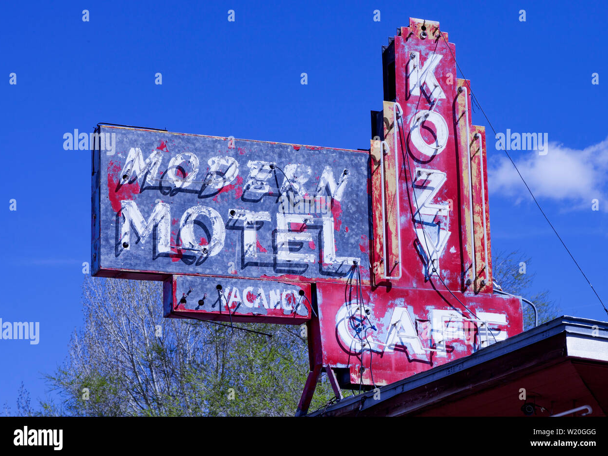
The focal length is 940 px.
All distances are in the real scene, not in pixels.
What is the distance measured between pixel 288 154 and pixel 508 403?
21.5 ft

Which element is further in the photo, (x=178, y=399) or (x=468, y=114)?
(x=178, y=399)

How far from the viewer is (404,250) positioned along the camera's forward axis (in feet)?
53.7

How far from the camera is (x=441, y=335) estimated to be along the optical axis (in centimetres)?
1597

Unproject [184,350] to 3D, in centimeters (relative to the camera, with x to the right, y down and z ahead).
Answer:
(-428, 438, 3375)

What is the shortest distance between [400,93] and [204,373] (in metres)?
16.8

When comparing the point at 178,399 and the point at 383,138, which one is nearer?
the point at 383,138

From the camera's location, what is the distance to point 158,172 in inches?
604

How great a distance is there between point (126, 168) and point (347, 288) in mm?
4134

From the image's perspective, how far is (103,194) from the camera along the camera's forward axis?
1497 cm

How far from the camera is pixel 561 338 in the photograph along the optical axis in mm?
9857

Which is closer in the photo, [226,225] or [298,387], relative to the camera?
[226,225]

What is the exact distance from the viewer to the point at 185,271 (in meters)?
15.0

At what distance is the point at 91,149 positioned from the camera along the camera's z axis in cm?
1540

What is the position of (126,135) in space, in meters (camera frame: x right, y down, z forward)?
(-2.91, -1.52, 15.40)

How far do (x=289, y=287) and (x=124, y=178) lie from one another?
321 centimetres

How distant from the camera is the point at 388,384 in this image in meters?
12.7

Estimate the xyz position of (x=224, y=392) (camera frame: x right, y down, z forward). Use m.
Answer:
(-2.54, 5.29, 30.19)

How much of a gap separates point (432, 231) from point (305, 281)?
2594mm

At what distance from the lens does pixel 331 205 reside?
635 inches

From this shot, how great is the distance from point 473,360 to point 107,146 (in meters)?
7.22
